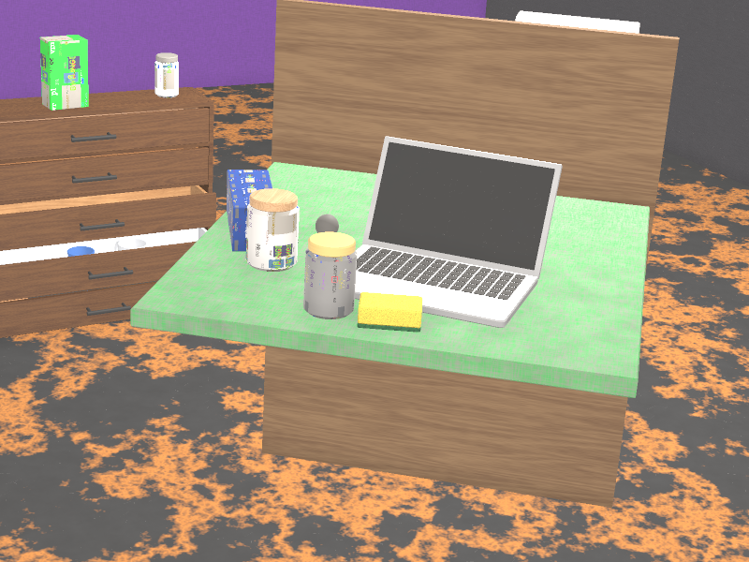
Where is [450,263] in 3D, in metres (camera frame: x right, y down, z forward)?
(0.123, -0.028, 2.213)

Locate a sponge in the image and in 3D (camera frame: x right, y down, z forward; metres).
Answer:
(389, 312), at (0.022, 0.045, 1.976)

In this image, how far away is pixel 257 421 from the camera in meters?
3.113

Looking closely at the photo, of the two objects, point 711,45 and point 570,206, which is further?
point 711,45

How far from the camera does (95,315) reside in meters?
3.509

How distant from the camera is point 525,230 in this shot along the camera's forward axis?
7.209ft

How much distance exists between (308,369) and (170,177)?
0.922 m

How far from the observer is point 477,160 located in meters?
2.233

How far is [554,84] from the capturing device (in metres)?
2.563

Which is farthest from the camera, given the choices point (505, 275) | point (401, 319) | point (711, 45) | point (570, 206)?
point (711, 45)

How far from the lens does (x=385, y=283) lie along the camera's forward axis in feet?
6.960

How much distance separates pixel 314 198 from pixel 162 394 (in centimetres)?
89.0

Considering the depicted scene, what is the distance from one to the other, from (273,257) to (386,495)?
0.859m

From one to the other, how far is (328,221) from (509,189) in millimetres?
313

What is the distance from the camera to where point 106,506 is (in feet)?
8.999

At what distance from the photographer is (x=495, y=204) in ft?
7.271

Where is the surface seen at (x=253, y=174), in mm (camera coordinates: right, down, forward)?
(-210, -184, 2380)

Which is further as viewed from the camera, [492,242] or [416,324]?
[492,242]
